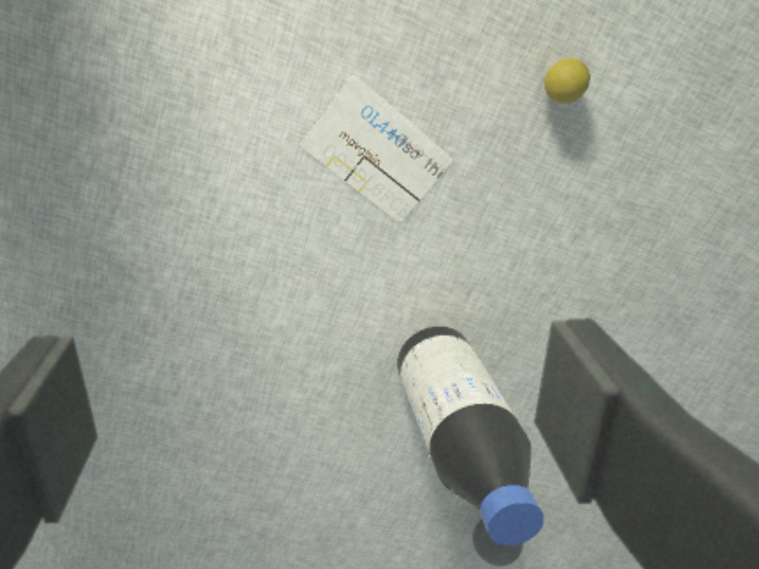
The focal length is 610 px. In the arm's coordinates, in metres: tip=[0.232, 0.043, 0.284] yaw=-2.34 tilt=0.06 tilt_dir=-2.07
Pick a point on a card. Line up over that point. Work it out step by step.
Card: at (376, 150)
Spot straight below the gripper: (277, 125)
Offset right in the image ≈ 0.063 m
Offset up in the image ≈ -0.017 m
Image right, in the arm's axes = (cos(yaw), sin(yaw)) = (cos(-2.34), sin(-2.34)) = (-0.696, -0.718)
Image up, in the arm's axes = (-sin(yaw), cos(yaw)) = (0.718, -0.696)
Move = offset right × image right + offset up × image up = 0.063 × (-0.696, -0.718) + (-0.017) × (0.718, -0.696) = (-0.056, -0.033) m
Goal = tip + move = (0.232, 0.043) + (-0.056, -0.033) = (0.176, 0.010) m
Length of the move = √((-0.056)² + (-0.033)²) = 0.065 m
Lined up to begin with (within 0.02 m)? 0.065 ≥ 0.02, so no
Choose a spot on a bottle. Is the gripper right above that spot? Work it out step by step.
Bottle: at (471, 432)
Spot straight below the gripper: (277, 125)
Offset right in the image ≈ 0.099 m
Offset up in the image ≈ -0.154 m
Image right, in the arm's axes = (cos(yaw), sin(yaw)) = (cos(-2.34), sin(-2.34)) = (-0.696, -0.718)
Image up, in the arm's axes = (-sin(yaw), cos(yaw)) = (0.718, -0.696)
Move = offset right × image right + offset up × image up = 0.099 × (-0.696, -0.718) + (-0.154) × (0.718, -0.696) = (-0.179, 0.036) m
Goal = tip + move = (0.232, 0.043) + (-0.179, 0.036) = (0.053, 0.079) m
Length of the move = √((-0.179)² + 0.036²) = 0.183 m
Lined up (within 0.02 m)? 0.183 ≥ 0.02, so no
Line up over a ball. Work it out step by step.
Ball: at (566, 81)
Spot straight below the gripper: (277, 125)
Offset right in the image ≈ 0.171 m
Offset up in the image ≈ 0.021 m
Image right, in the arm's axes = (cos(yaw), sin(yaw)) = (cos(-2.34), sin(-2.34)) = (-0.696, -0.718)
Image up, in the arm's axes = (-sin(yaw), cos(yaw)) = (0.718, -0.696)
Move = offset right × image right + offset up × image up = 0.171 × (-0.696, -0.718) + 0.021 × (0.718, -0.696) = (-0.104, -0.137) m
Goal = tip + move = (0.232, 0.043) + (-0.104, -0.137) = (0.128, -0.094) m
Length of the move = √((-0.104)² + (-0.137)²) = 0.172 m
Lined up to begin with (within 0.02 m)? 0.172 ≥ 0.02, so no
